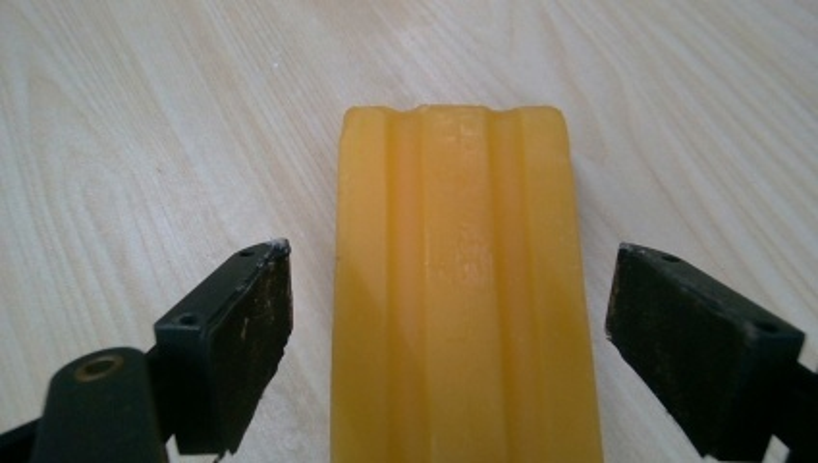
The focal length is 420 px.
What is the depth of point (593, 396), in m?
0.113
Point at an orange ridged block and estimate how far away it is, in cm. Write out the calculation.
Position in the image: (463, 363)
Endpoints: (336, 284), (581, 284)
Apparent size = 581 - 336 = 245 px
Actual size ≈ 6.9 cm
Depth = focal length × actual size / apparent size = 420 × 6.9 / 245 = 11.8 cm
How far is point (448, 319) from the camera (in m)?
0.116
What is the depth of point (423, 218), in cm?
12.3
